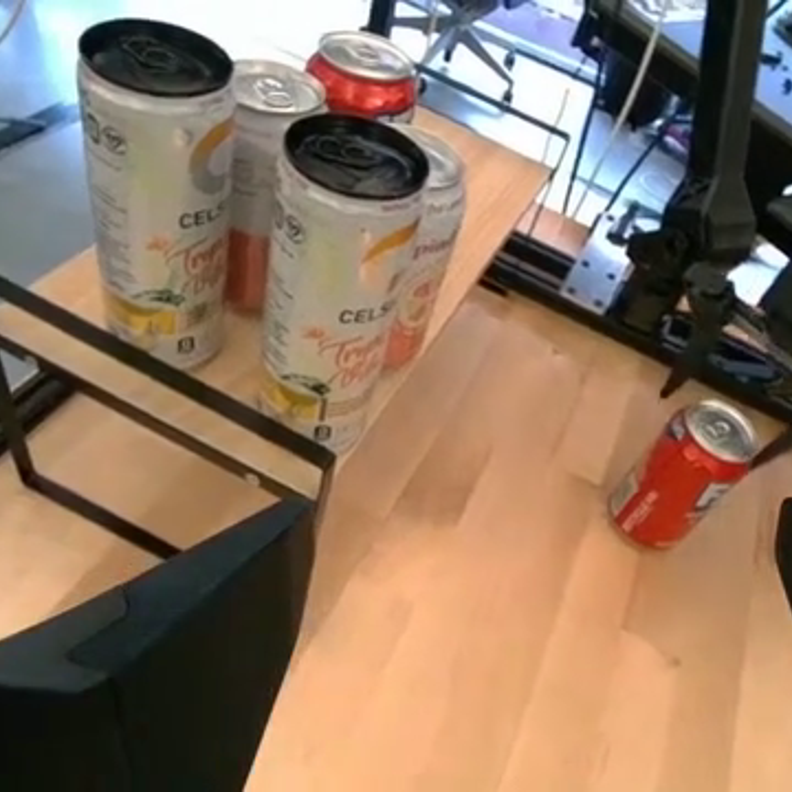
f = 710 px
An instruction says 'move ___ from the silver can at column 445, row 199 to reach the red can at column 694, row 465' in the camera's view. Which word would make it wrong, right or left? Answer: left
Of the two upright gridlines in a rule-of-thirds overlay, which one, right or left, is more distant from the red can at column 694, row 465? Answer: left
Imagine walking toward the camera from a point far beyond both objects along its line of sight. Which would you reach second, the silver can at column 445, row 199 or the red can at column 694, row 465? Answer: the silver can
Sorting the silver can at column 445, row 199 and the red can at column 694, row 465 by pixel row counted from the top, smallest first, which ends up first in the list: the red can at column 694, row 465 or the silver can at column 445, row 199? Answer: the silver can
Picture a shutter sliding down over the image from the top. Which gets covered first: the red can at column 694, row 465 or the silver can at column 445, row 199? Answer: the silver can
